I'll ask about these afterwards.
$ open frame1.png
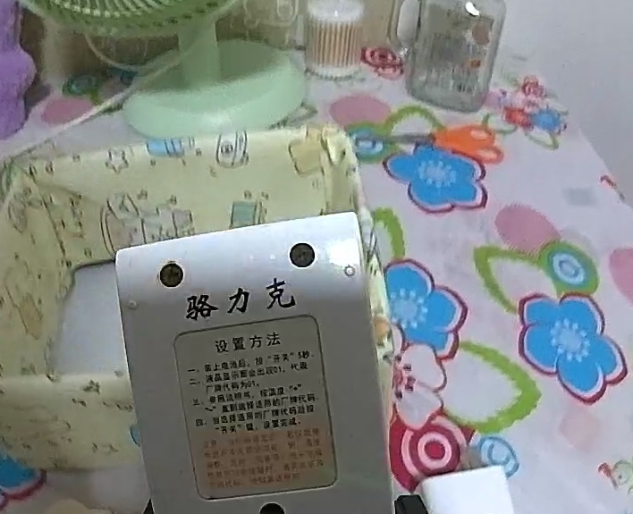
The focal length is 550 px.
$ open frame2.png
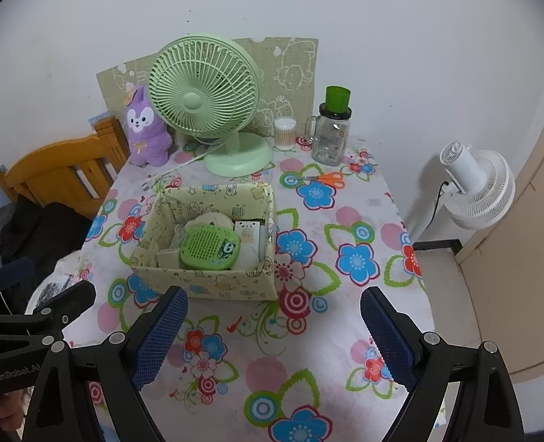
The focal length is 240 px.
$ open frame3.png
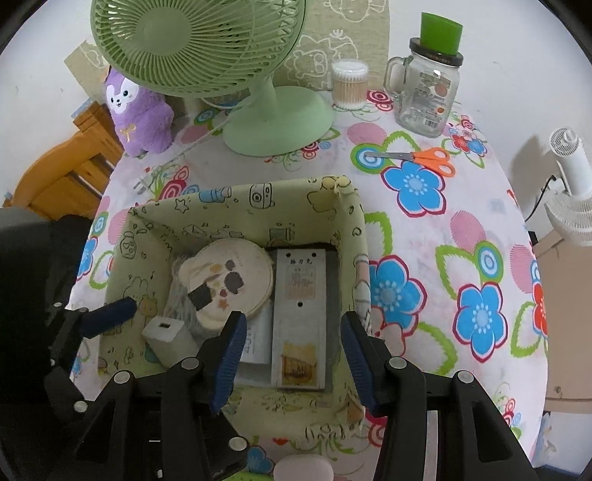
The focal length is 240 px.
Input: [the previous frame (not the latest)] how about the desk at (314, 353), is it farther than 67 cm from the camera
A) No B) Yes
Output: A) No
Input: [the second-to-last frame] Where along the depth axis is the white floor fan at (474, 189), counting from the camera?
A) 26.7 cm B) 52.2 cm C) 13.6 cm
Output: B) 52.2 cm
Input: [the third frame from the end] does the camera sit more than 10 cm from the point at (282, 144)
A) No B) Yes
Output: B) Yes
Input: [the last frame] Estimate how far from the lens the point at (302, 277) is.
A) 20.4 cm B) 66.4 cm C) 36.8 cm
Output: A) 20.4 cm
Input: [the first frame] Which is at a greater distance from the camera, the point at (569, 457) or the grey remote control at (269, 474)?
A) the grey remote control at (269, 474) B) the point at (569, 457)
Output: B) the point at (569, 457)
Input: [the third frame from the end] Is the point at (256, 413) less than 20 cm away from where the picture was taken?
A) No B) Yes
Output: B) Yes
